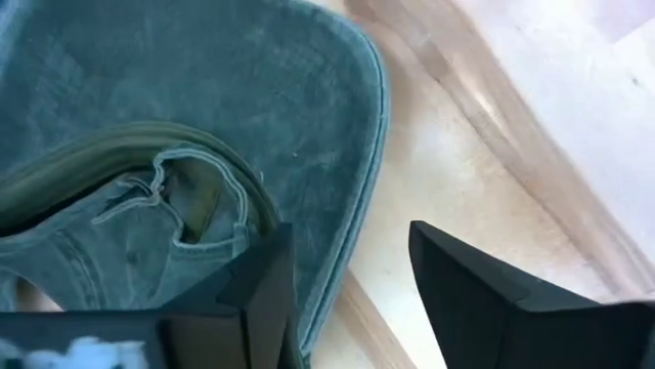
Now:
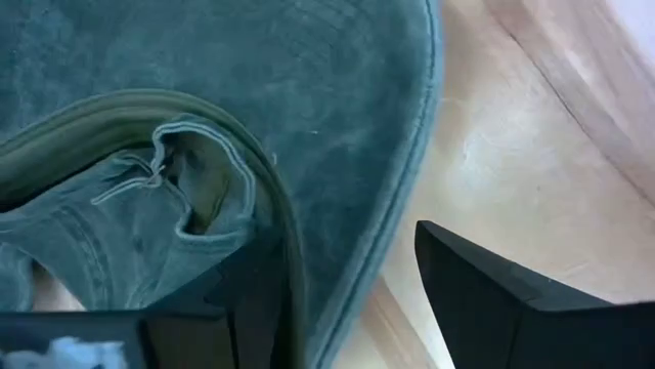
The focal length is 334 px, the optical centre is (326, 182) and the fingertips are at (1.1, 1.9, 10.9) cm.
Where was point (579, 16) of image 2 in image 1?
[480, 67]
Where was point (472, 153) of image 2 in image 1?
[412, 166]
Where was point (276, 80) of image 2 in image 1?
[260, 113]
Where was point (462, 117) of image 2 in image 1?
[404, 139]
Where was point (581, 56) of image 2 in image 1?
[485, 96]
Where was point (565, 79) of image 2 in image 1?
[475, 111]
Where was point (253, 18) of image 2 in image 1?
[239, 63]
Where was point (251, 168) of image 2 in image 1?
[242, 185]
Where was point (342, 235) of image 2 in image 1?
[322, 233]
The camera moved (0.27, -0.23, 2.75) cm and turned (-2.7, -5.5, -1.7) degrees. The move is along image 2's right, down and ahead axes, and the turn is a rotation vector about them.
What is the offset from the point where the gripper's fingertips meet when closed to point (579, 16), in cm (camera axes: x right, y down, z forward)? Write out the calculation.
Same point in image 1: (480, 67)
Lens distortion: small
Without the rotation = (480, 67) rotated by (2.7, 5.5, 1.7) degrees = (528, 48)
Disparity in x = 528 − 579 = -51 px
Pixels from centre = 528 − 326 = 202 px
Depth = (focal length × move right − pixels from centre × move ahead) ÷ disparity = (334 × 0.27 − 202 × 2.75) ÷ (-51) = (90.18 − 555.5) ÷ (-51) = -465.32 ÷ (-51) = 9.1 cm
Right of the camera = (x − centre x) × depth ÷ focal length = (579 − 326) × 9.1 ÷ 334 = 6.9 cm
Down from the camera = (y − centre y) × depth ÷ focal length = (16 − 182) × 9.1 ÷ 334 = -4.5 cm
From the fingertips = (right, down, depth) − fingertips = (6.9, -4.5, 9.1) − (1.1, 1.9, 10.9) = (5.8, -6.4, -1.8) cm
Is that point where the fingertips would close? no
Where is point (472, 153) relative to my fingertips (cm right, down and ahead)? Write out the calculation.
Same point in image 1: (412, 166)
Lens distortion: small
Without the rotation = (412, 166) rotated by (2.7, 5.5, 1.7) degrees = (448, 153)
Disparity in x = 448 − 472 = -24 px
Pixels from centre = 448 − 326 = 122 px
Depth = (focal length × move right − pixels from centre × move ahead) ÷ disparity = (334 × 0.27 − 122 × 2.75) ÷ (-24) = (90.18 − 335.5) ÷ (-24) = -245.32 ÷ (-24) = 10.2 cm
Right of the camera = (x − centre x) × depth ÷ focal length = (472 − 326) × 10.2 ÷ 334 = 4.5 cm
Down from the camera = (y − centre y) × depth ÷ focal length = (153 − 182) × 10.2 ÷ 334 = -0.9 cm
From the fingertips = (right, down, depth) − fingertips = (4.5, -0.9, 10.2) − (1.1, 1.9, 10.9) = (3.4, -2.8, -0.7) cm
Is that point where the fingertips would close? no
